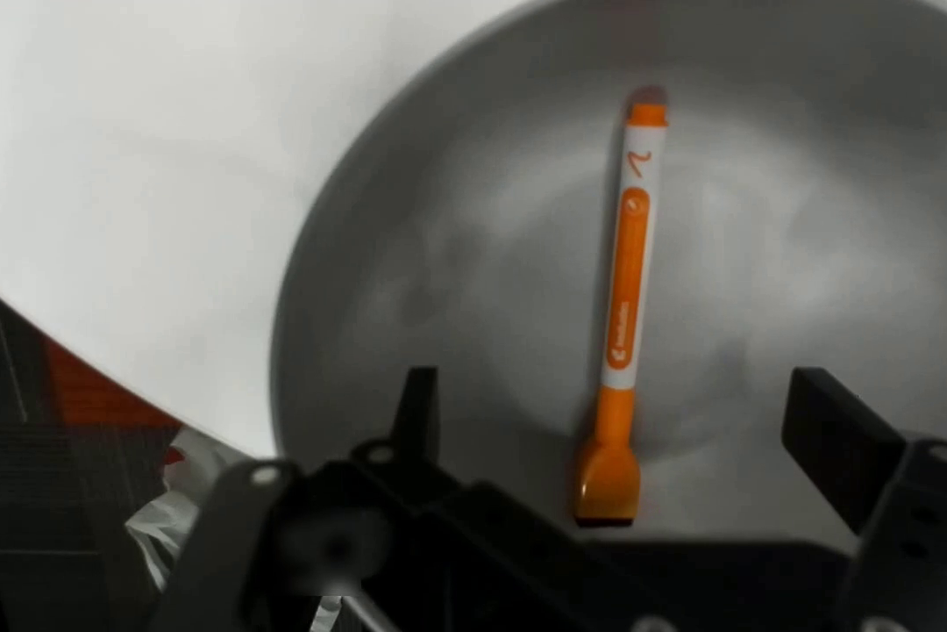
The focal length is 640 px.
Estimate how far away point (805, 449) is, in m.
0.150
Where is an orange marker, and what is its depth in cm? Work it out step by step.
Pixel: (630, 272)
Endpoints: (604, 525), (637, 91)
Size in the image = sqrt((637 - 604)^2 + (525 - 91)^2) = 435 px
Actual size: about 11.8 cm
Distance from the camera = focal length * actual size / size in the image = 640 * 11.8 / 435 = 17.4 cm
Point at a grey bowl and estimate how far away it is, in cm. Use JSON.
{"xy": [362, 290], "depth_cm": 14.3}
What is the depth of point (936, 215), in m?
0.158
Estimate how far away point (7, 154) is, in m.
0.177
